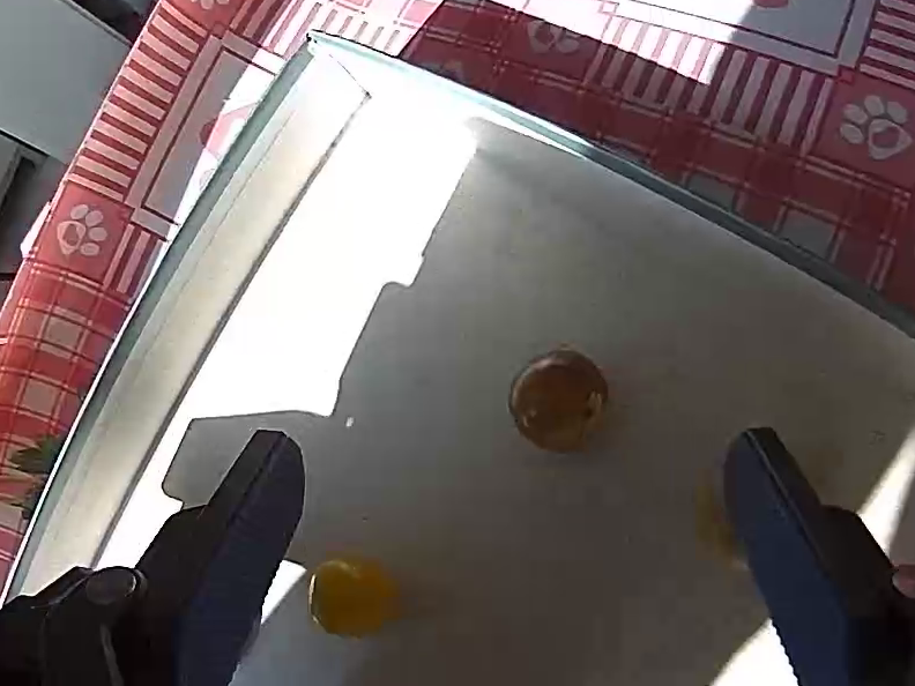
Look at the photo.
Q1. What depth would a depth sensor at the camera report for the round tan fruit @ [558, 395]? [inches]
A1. 6.4

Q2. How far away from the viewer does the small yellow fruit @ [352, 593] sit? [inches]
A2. 6.2

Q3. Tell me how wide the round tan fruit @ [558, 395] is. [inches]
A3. 0.8

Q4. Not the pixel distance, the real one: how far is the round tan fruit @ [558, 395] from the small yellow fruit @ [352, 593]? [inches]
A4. 2.8

